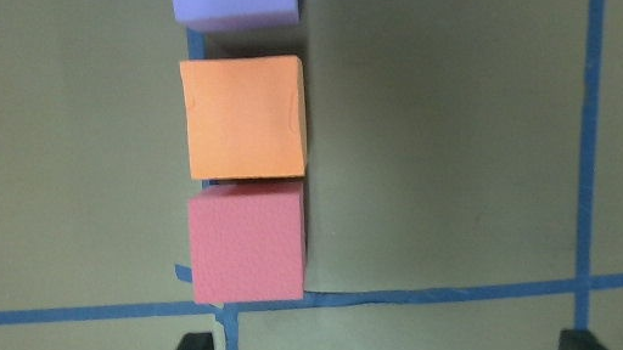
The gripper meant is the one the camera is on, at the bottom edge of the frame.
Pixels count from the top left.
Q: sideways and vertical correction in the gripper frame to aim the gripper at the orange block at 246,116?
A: Left: 0.067 meters, up: 0.053 meters.
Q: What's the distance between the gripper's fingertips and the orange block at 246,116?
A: 0.174 meters.
